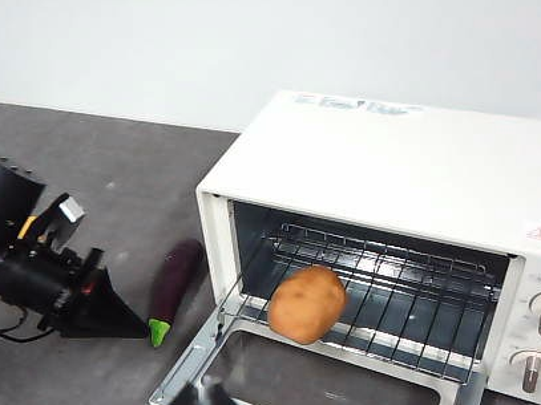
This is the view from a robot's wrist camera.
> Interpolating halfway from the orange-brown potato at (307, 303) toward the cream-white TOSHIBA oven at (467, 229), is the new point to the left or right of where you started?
Right.
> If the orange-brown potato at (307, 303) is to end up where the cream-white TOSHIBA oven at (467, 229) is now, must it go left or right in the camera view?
Right.
